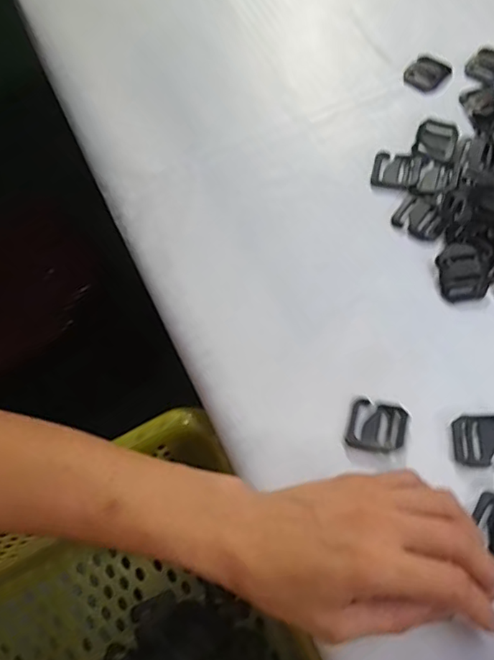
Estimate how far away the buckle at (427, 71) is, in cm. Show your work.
Edges: (409, 64), (442, 82)
Physical span ≈ 3.0 cm
Apparent span = sqrt((442 - 409)^2 + (82 - 64)^2) = 38 px
Focal length ≈ 540 px
Distance = focal length * physical span / apparent span = 540 * 3.0 / 38 = 42.6 cm
